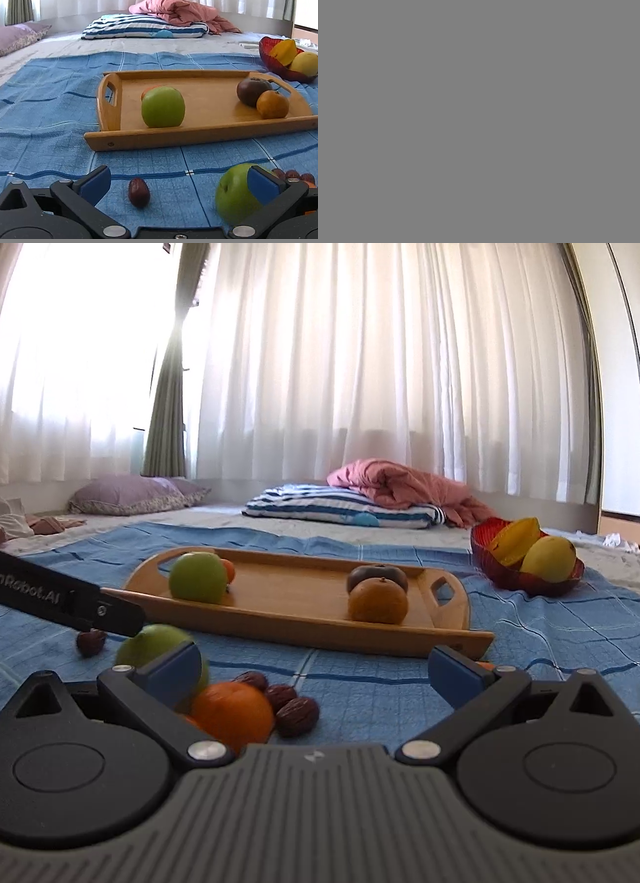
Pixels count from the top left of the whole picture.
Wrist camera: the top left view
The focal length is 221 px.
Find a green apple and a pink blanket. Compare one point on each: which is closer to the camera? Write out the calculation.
Green apple: pixel (162, 106), depth: about 27.5 cm
Pink blanket: pixel (175, 10), depth: about 112.4 cm
Comparison: 27.5 < 112.4
Closer: green apple
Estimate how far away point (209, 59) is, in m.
0.68
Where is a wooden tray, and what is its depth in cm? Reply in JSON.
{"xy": [196, 138], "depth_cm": 27.9}
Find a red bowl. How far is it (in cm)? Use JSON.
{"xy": [270, 54], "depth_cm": 63.4}
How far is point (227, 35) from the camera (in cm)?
136.7
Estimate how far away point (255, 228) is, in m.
0.06
